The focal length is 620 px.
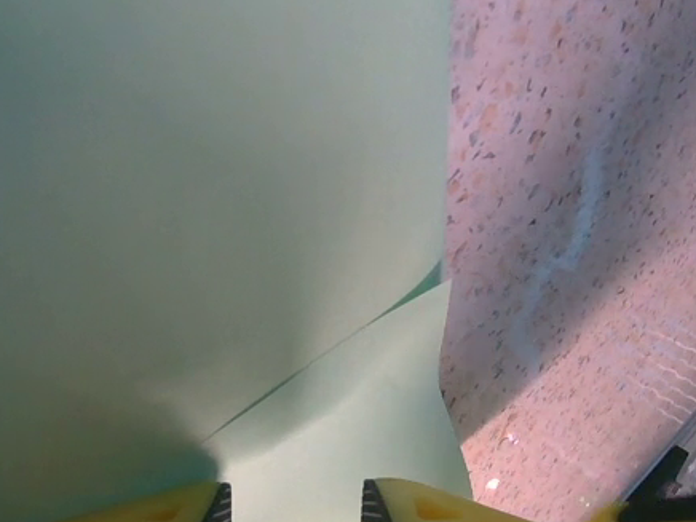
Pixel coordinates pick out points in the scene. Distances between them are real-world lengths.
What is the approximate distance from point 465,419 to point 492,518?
7.7 cm

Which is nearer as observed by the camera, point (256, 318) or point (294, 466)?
point (256, 318)

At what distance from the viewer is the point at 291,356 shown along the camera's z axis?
8.9 cm

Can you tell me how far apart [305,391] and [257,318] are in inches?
0.81

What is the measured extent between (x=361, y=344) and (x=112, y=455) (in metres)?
0.043

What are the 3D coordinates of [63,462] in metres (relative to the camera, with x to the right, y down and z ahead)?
(-0.032, 0.023, 0.067)

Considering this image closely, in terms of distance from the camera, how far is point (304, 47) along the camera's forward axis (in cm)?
6.7

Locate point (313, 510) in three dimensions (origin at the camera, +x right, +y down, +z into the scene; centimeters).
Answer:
(-0.7, 4.7, 11.5)

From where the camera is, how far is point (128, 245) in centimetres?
6.1

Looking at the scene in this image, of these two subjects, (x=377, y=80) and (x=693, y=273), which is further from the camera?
(x=693, y=273)

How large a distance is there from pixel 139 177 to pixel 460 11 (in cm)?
4.9

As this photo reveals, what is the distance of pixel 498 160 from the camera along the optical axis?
0.107 metres

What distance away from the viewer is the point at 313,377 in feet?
0.314

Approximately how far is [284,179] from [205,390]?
2.9 cm

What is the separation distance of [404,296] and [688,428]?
48.1 centimetres

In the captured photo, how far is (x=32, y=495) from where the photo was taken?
0.066 m

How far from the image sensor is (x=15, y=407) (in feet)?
0.195

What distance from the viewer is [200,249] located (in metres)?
0.068

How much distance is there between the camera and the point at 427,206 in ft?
0.320

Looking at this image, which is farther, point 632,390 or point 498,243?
point 632,390

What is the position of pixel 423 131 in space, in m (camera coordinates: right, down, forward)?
(0.010, -0.018, 0.089)

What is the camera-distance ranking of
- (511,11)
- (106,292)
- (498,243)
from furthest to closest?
1. (498,243)
2. (511,11)
3. (106,292)

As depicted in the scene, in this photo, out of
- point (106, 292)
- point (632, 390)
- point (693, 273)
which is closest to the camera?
point (106, 292)
